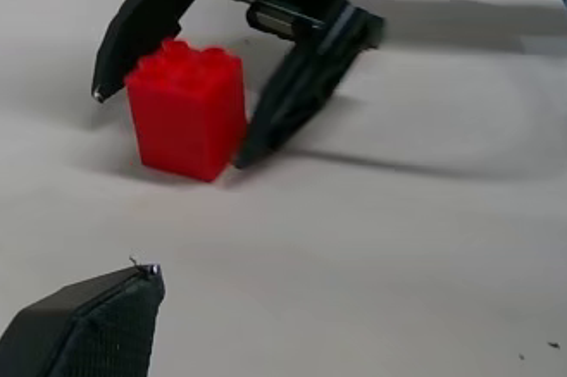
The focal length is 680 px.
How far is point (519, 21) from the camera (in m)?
0.387
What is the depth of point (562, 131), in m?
0.298
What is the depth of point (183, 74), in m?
0.233
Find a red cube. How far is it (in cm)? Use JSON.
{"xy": [185, 92], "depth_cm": 23.0}
